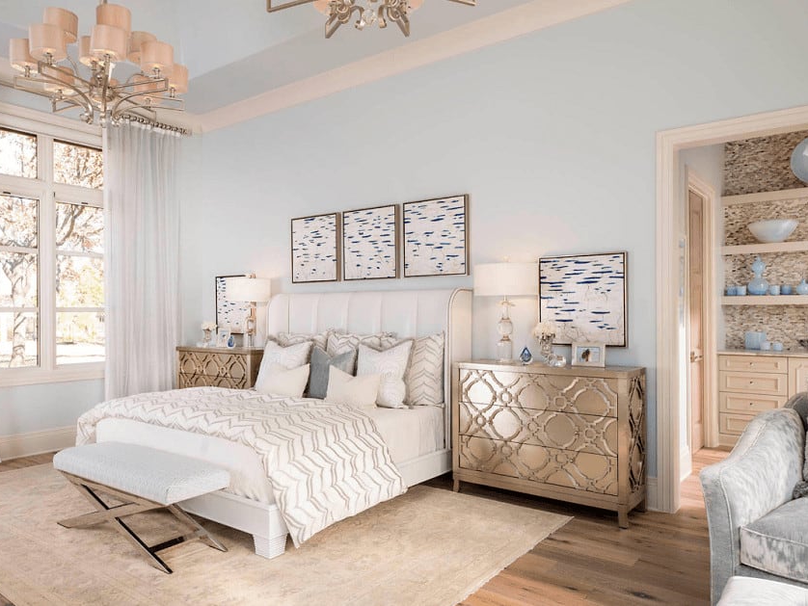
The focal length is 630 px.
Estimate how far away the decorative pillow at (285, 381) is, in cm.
444.9
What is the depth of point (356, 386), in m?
4.047
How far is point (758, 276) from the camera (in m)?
5.266
